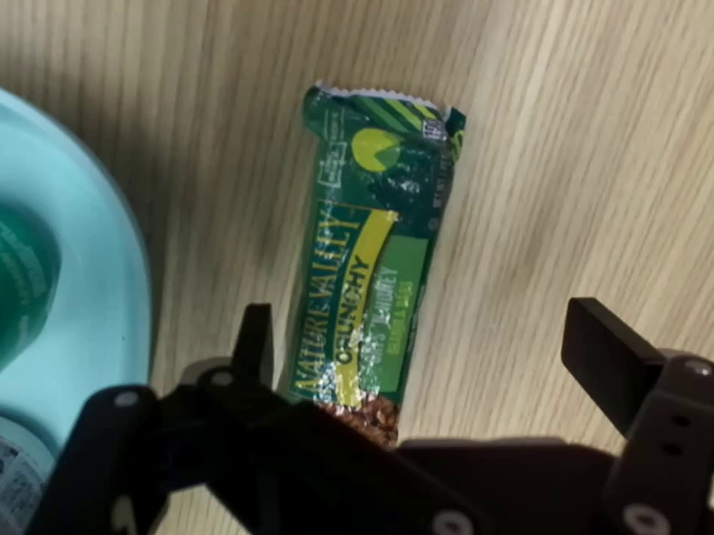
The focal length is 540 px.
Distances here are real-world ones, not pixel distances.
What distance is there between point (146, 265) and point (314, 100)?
0.070m

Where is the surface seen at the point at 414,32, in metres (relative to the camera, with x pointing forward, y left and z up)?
(0.167, -0.017, 0.072)

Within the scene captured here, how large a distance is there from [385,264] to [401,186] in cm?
2.4

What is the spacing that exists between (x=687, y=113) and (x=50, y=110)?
0.204m

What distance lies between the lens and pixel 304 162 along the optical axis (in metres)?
0.176

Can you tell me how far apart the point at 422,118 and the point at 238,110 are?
0.057 metres

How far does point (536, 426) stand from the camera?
8.60 inches

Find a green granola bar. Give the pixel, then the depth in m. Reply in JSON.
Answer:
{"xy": [368, 253], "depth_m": 0.163}

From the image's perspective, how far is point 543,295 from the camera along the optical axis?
0.656 ft

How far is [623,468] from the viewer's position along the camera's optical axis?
0.267ft

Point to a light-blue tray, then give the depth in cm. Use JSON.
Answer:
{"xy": [129, 296], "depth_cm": 17.6}

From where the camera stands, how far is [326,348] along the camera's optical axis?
171 millimetres

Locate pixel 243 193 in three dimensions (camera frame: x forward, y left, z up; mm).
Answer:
(177, 38, 25)

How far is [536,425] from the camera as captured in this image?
218 mm

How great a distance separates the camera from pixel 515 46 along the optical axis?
0.563 ft

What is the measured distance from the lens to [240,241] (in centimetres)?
18.2

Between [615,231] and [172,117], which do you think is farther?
[615,231]

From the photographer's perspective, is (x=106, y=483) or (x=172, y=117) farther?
(x=172, y=117)
